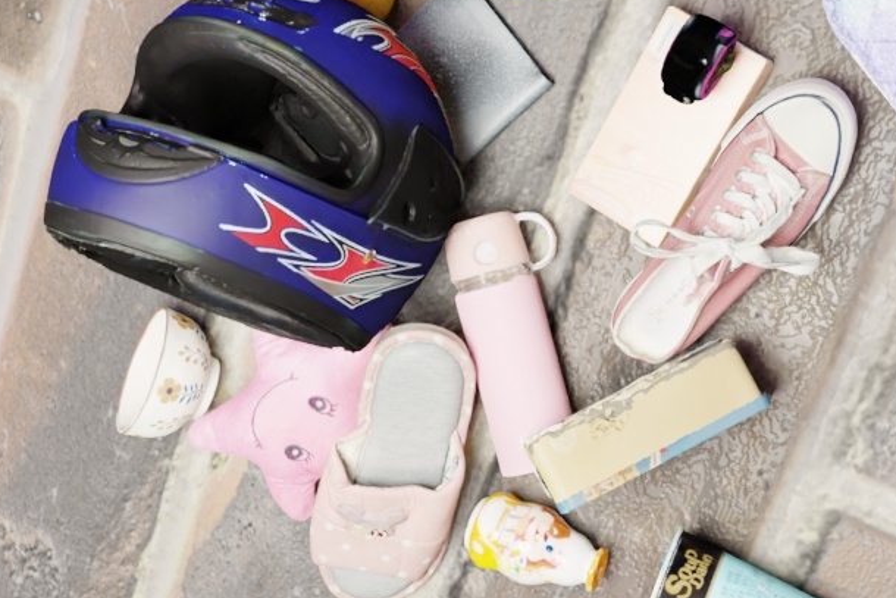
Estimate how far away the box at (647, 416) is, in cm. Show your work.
Edges: (539, 480), (747, 369)
Real span across the view ≈ 16.9 cm
Span in the image = √((747 − 539)² + (480 − 369)²) = 236 px
Focal length ≈ 1350 px
Distance = focal length × real span ÷ span in the image = 1350 × 16.9 ÷ 236 = 96.7 cm
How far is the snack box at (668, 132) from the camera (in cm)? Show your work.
Edges: (706, 17), (589, 207)
Real span across the view ≈ 16.4 cm
Span in the image = √((706 − 589)² + (207 − 17)²) = 223 px
Distance = focal length × real span ÷ span in the image = 1350 × 16.4 ÷ 223 = 99.3 cm
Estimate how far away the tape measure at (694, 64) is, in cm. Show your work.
Edges: (720, 22), (673, 100)
Real span across the view ≈ 6.3 cm
Span in the image = √((720 − 673)² + (100 − 22)²) = 91 px
Distance = focal length × real span ÷ span in the image = 1350 × 6.3 ÷ 91 = 93.5 cm
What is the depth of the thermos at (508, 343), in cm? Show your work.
Edges: (497, 211), (518, 477)
Real span across the view ≈ 20.6 cm
Span in the image = √((518 − 497)² + (477 − 211)²) = 267 px
Distance = focal length × real span ÷ span in the image = 1350 × 20.6 ÷ 267 = 104.2 cm
